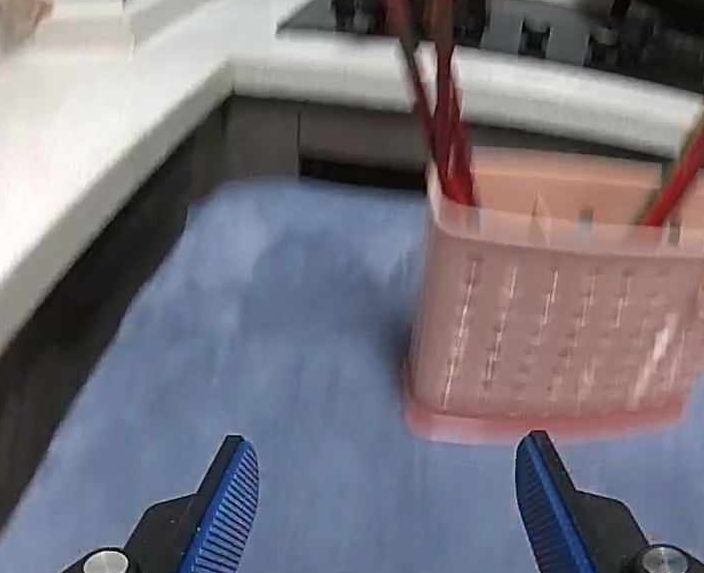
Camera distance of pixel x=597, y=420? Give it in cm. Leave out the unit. 34.2
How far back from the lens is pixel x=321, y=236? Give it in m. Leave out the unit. 0.491
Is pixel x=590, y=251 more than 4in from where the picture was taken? Yes
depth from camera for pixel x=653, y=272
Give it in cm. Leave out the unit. 26.6
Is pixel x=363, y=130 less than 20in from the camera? No
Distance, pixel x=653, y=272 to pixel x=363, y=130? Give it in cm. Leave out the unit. 49.5
